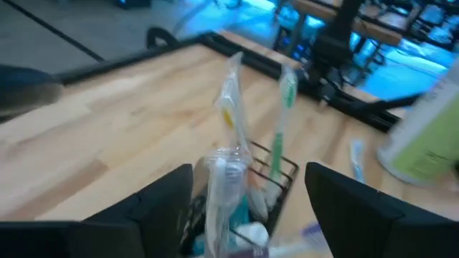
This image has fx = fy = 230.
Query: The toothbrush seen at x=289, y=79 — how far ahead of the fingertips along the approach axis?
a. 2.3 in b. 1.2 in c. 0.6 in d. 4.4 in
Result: d
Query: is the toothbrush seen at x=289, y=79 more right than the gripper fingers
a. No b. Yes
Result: b
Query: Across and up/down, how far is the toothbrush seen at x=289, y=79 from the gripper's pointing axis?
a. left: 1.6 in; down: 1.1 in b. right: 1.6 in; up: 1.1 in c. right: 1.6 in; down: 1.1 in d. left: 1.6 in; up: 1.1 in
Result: b
